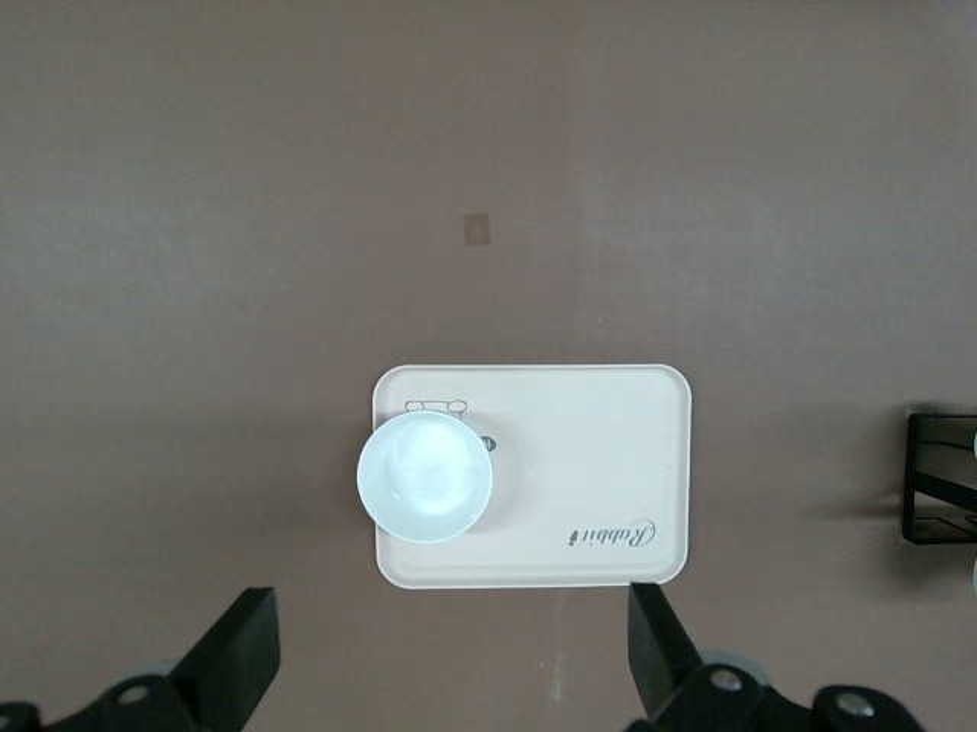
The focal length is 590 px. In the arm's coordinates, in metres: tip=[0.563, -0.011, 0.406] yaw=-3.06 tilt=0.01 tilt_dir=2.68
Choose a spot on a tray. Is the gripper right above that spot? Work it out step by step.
Tray: pixel (585, 441)
Going straight down, the gripper lands at: (479, 397)
Gap right in the picture ≈ 0.103 m
Gap up in the picture ≈ -0.046 m
Picture right, in the arm's axes = (cos(yaw), sin(yaw)) = (cos(-3.06), sin(-3.06)) = (-0.997, -0.082)
Picture up, in the arm's axes = (-sin(yaw), cos(yaw)) = (0.082, -0.997)
Move = gap right × picture right + gap up × picture up = 0.103 × (-0.997, -0.082) + (-0.046) × (0.082, -0.997) = (-0.106, 0.037) m
Target = tip + move = (0.563, -0.011) + (-0.106, 0.037) = (0.457, 0.026) m
Distance to move = √((-0.106)² + 0.037²) = 0.112 m
Lined up (within 0.02 m)? 0.112 ≥ 0.02, so no
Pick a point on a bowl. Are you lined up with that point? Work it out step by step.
Bowl: pixel (425, 465)
Going straight down, the gripper lands at: (479, 397)
Gap right in the picture ≈ -0.052 m
Gap up in the picture ≈ -0.062 m
Picture right, in the arm's axes = (cos(yaw), sin(yaw)) = (cos(-3.06), sin(-3.06)) = (-0.997, -0.082)
Picture up, in the arm's axes = (-sin(yaw), cos(yaw)) = (0.082, -0.997)
Move = gap right × picture right + gap up × picture up = -0.052 × (-0.997, -0.082) + (-0.062) × (0.082, -0.997) = (0.047, 0.066) m
Target = tip + move = (0.563, -0.011) + (0.047, 0.066) = (0.610, 0.055) m
Distance to move = √(0.047² + 0.066²) = 0.081 m
Lined up (within 0.02 m)? 0.081 ≥ 0.02, so no
